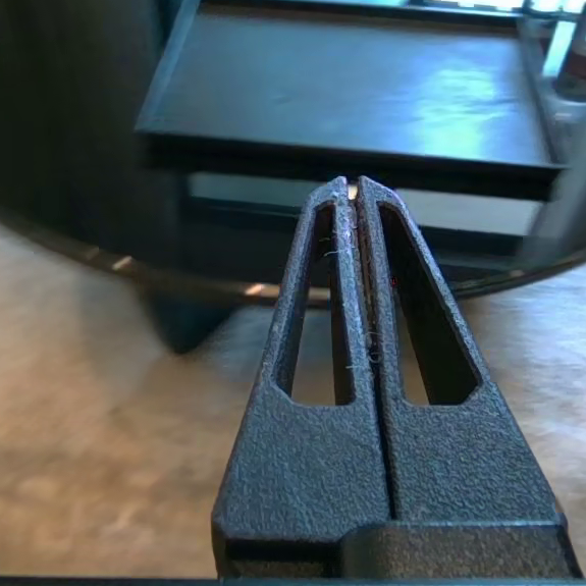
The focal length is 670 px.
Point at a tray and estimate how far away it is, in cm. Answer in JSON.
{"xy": [310, 91], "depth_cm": 61.8}
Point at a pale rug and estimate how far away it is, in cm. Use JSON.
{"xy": [20, 444], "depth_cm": 84.0}
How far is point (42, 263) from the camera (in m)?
1.03
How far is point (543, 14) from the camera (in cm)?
74.6
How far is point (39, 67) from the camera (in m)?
0.63
